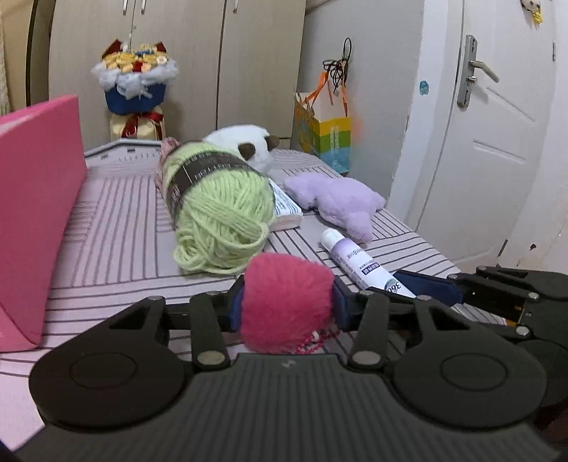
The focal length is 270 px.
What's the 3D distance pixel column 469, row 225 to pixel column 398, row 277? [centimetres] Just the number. 90
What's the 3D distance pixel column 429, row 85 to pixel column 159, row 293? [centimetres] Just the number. 68
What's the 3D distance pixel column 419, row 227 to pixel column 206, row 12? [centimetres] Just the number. 107
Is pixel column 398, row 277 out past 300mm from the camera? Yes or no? no
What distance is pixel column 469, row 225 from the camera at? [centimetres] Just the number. 84
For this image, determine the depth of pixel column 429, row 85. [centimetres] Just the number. 52
